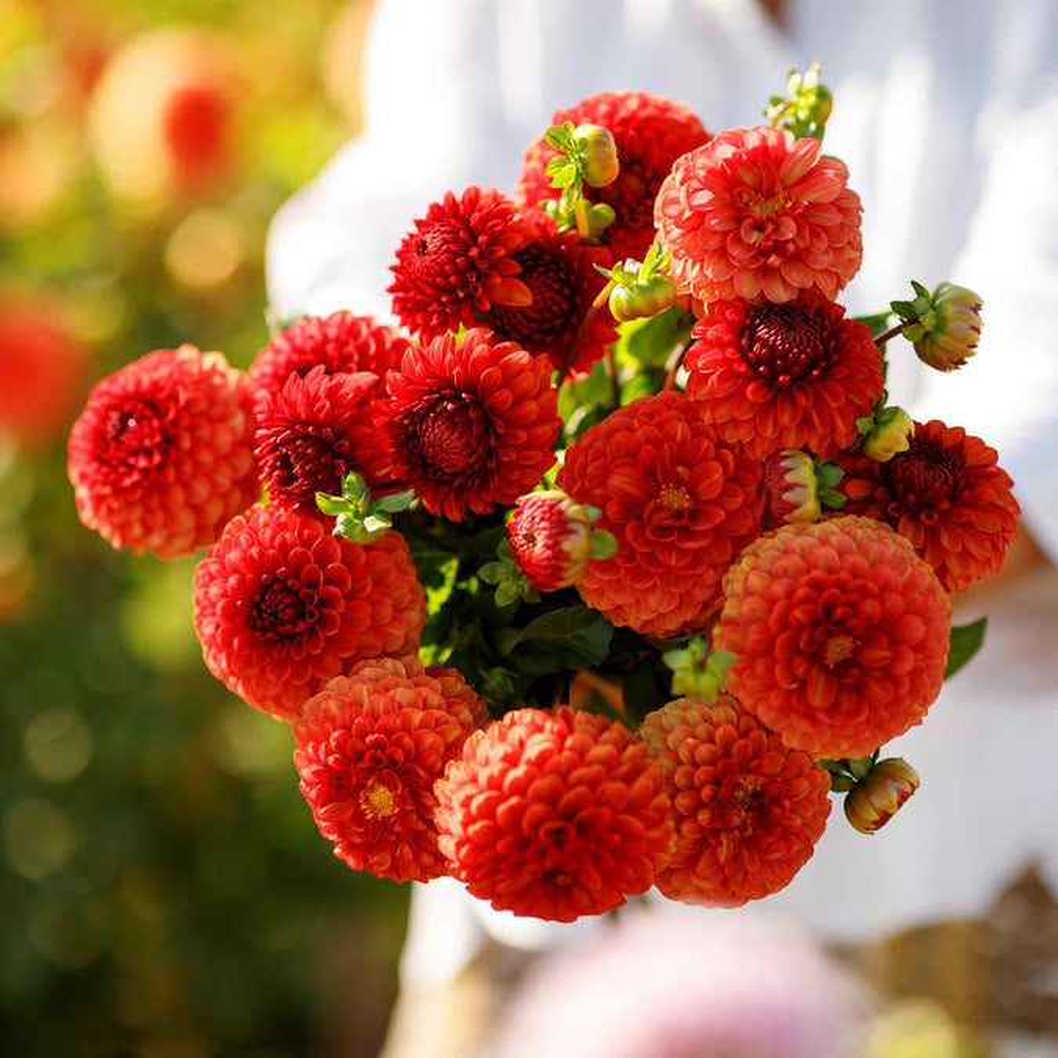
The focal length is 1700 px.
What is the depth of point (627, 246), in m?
0.62
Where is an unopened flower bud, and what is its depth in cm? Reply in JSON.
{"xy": [550, 538], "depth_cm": 53.5}
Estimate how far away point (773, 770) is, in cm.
55.7
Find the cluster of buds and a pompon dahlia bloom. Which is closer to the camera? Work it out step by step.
Cluster of buds: pixel (579, 171), depth ~ 58.9 cm
Pompon dahlia bloom: pixel (836, 634), depth ~ 53.1 cm
Compare the depths: 53.1 < 58.9
Closer to the camera: pompon dahlia bloom
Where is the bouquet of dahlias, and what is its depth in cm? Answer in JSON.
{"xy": [618, 538], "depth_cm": 56.0}
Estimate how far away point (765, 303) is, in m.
0.55
